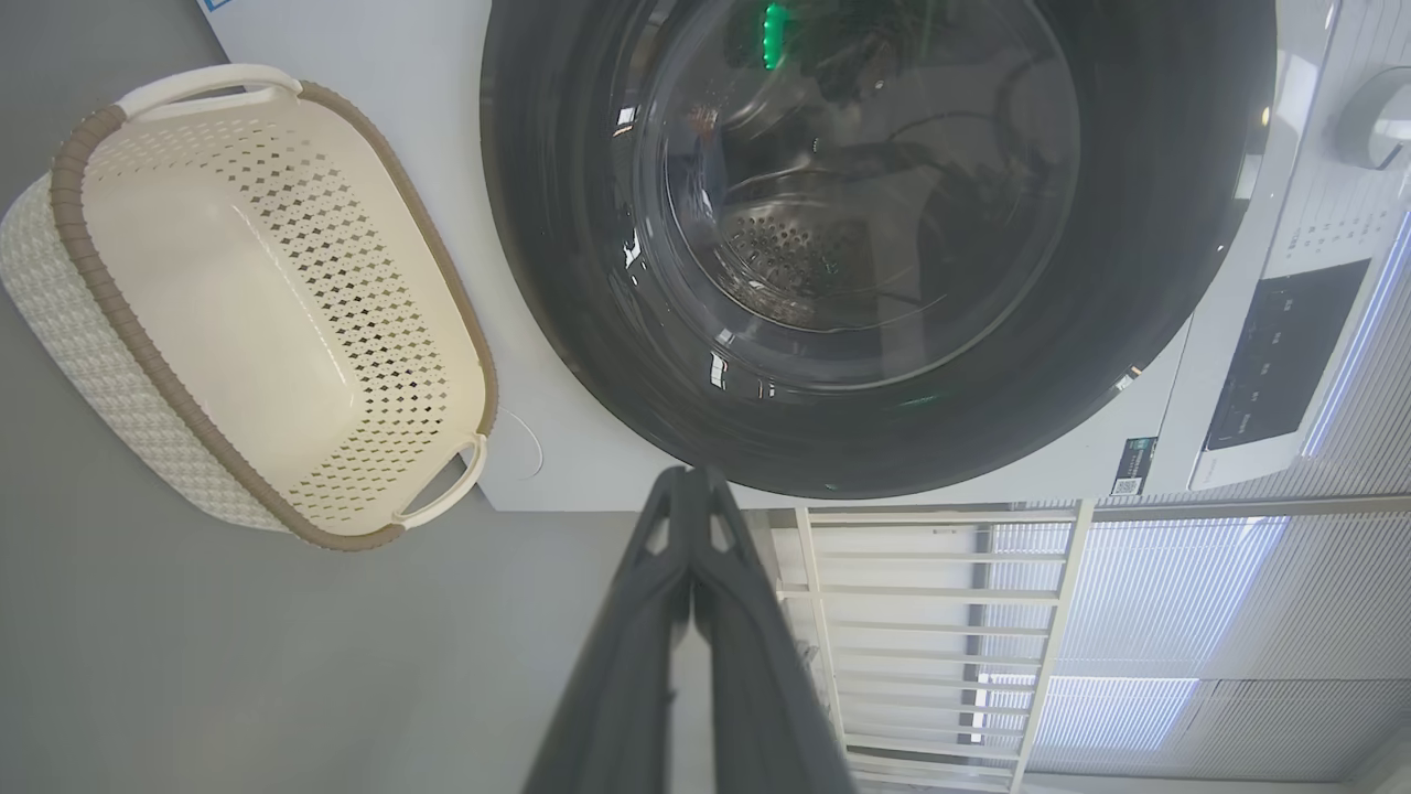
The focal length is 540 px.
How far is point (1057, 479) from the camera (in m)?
0.448
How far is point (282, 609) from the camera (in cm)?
40.1
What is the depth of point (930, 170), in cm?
35.9
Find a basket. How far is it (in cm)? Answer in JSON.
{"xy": [364, 287], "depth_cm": 44.1}
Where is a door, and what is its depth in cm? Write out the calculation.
Location: (1103, 275)
Edges: (504, 249), (1228, 249)
Apparent size = 1228 - 504 = 724 px
Physical size: about 45.4 cm
Distance = focal length * physical size / apparent size = 540 * 45.4 / 724 = 33.9 cm
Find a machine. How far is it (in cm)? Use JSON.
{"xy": [551, 441], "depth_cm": 53.2}
